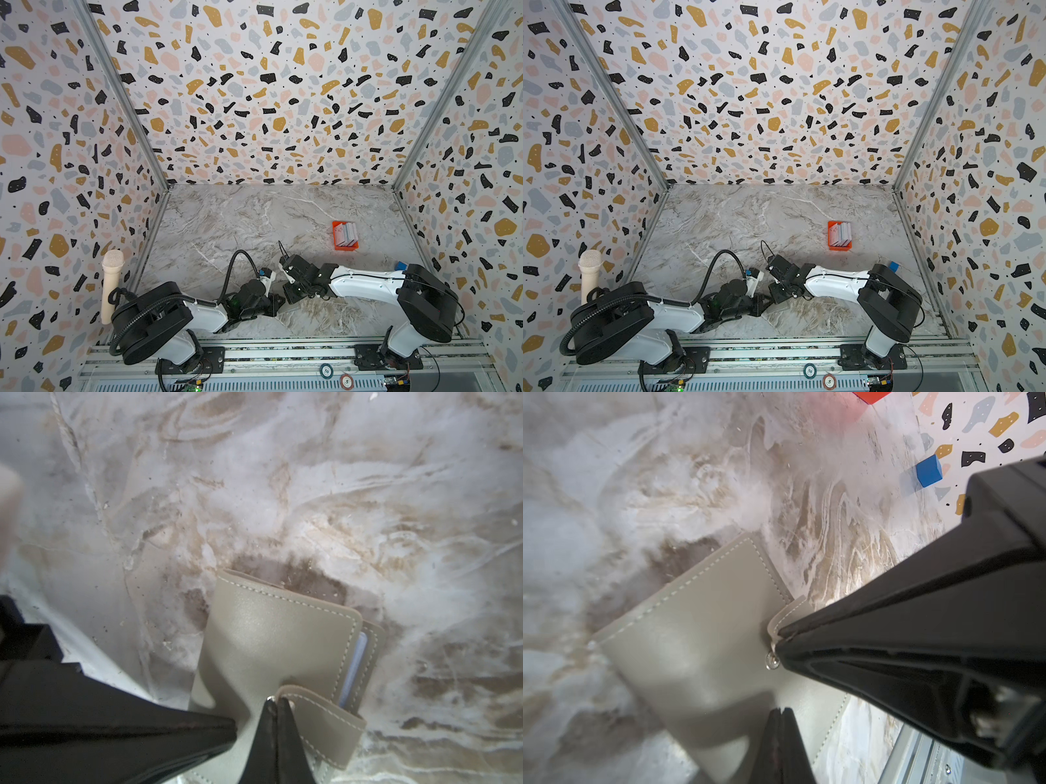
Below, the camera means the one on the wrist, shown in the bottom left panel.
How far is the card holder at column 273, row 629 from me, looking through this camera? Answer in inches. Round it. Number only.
4

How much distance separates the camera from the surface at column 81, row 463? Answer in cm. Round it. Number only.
14

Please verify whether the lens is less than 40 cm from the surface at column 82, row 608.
yes

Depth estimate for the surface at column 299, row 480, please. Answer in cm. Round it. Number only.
10

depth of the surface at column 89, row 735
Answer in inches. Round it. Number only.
3

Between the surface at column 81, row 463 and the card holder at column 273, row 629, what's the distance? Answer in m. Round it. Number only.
0.15

